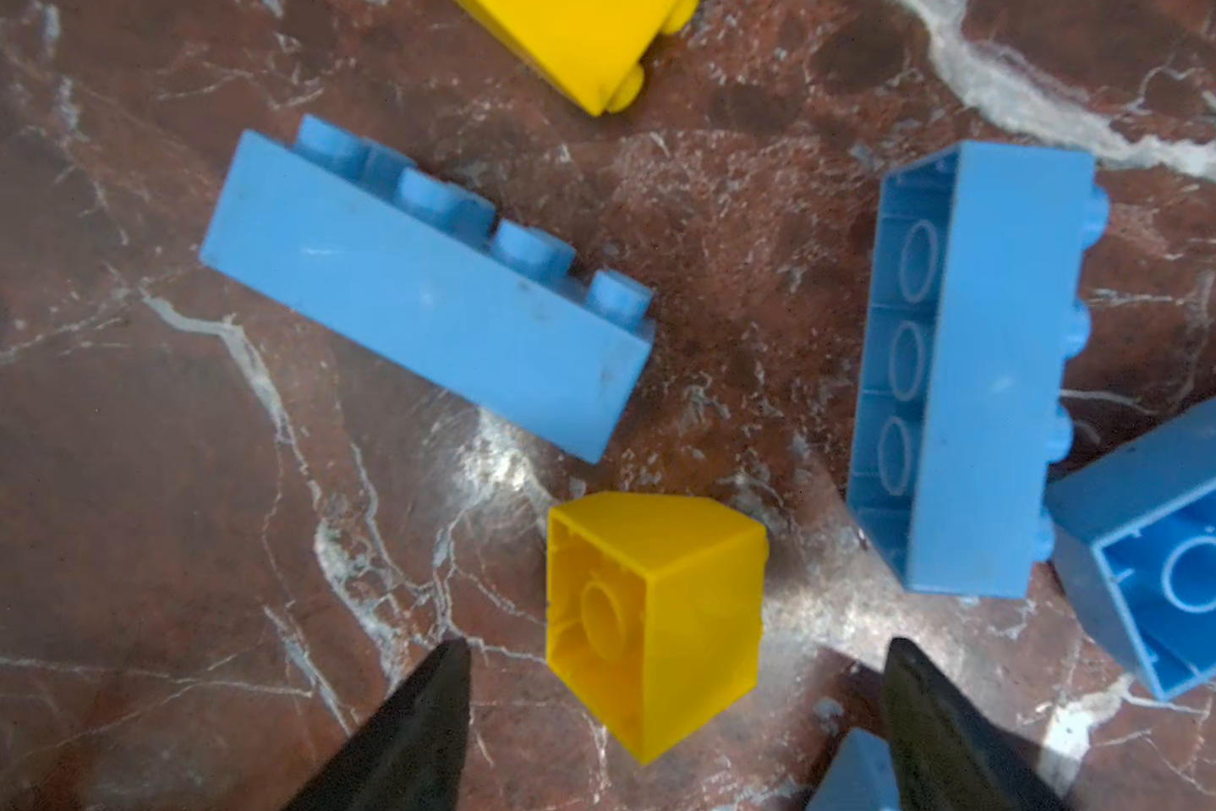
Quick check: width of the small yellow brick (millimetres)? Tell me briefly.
Just about 41 mm.
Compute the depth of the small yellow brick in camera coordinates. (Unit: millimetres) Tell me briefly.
Close to 91 mm.
